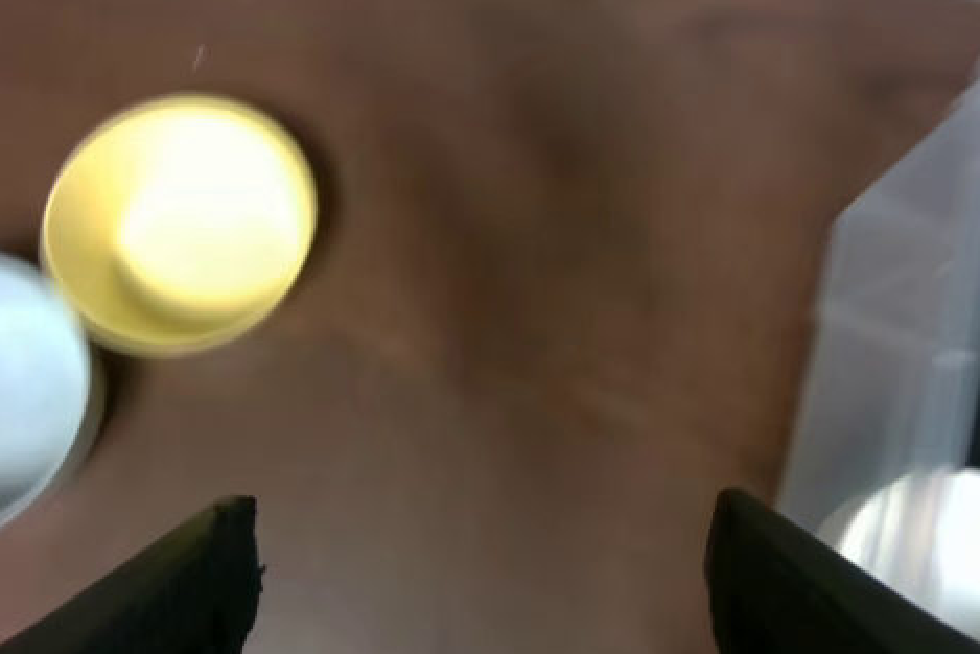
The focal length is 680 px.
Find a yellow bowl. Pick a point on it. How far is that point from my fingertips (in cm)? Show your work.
Where the fingertips would meet: at (462, 528), depth ≈ 9.5 cm
Yellow bowl: at (178, 224), depth ≈ 35.0 cm
Forward = object depth − fingertip depth = 35.0 − 9.5 = 25.5 cm
Right of the fingertips ≈ -14.9 cm
Down from the fingertips ≈ -6.6 cm
Straight-line distance = √(forward² + right² + down²) = √(25.5² + (-14.9)² + (-6.6)²) = 30.3 cm
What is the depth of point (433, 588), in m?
0.313
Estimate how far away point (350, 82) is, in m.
0.383
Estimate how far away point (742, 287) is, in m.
0.368
